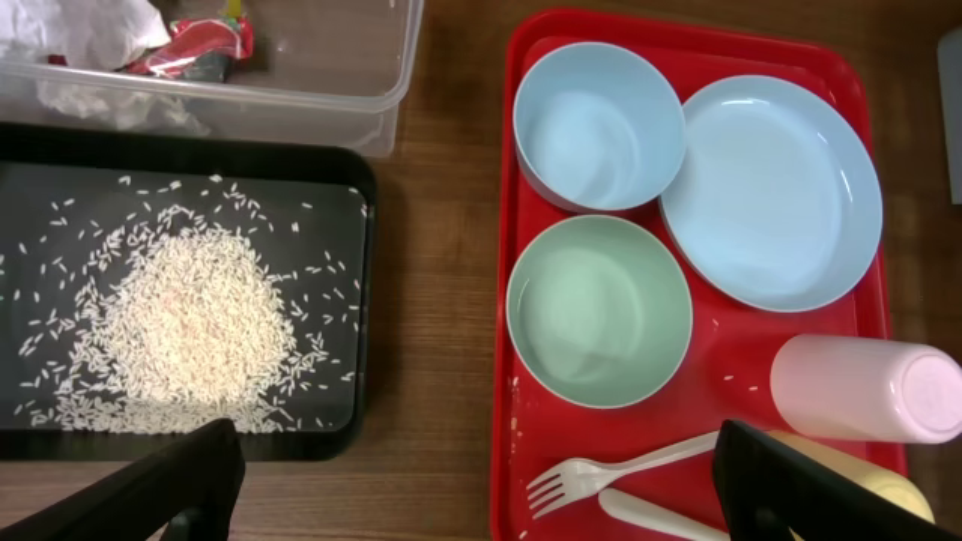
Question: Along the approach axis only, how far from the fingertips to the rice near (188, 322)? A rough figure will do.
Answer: 8 inches

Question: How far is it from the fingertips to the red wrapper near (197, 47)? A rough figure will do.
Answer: 14 inches

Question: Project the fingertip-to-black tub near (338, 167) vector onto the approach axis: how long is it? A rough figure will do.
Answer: 10 inches

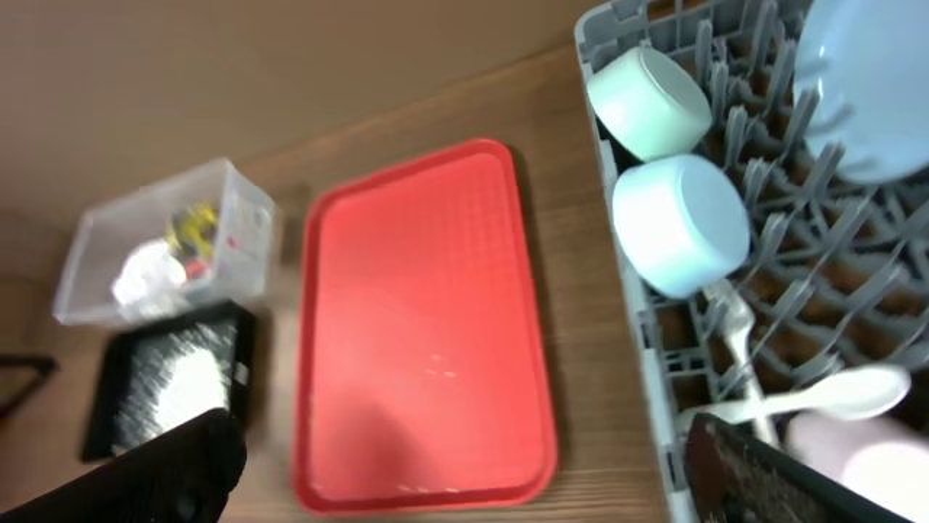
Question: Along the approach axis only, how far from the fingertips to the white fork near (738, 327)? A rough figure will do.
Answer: 10 inches

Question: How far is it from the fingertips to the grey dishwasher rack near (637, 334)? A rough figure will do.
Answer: 12 inches

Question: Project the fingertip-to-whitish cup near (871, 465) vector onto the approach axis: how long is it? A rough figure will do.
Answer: 5 inches

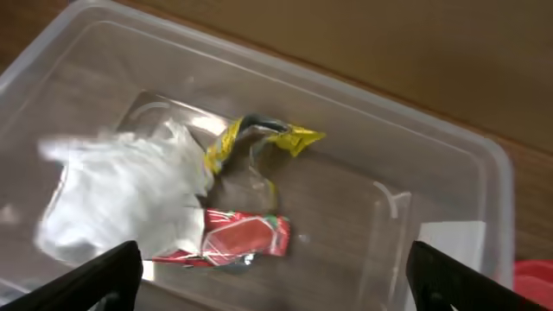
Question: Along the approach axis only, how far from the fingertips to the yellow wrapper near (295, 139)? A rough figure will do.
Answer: 6 inches

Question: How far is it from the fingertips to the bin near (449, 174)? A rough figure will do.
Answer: 7 inches

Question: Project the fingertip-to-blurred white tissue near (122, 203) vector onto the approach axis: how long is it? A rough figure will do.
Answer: 4 inches

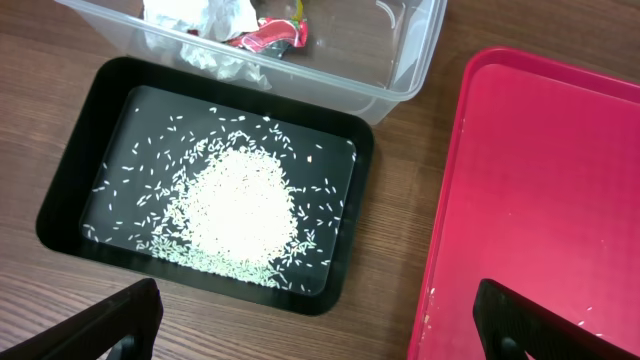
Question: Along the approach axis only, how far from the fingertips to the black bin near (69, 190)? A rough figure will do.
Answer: 8 inches

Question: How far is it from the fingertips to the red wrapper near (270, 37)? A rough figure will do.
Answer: 12 inches

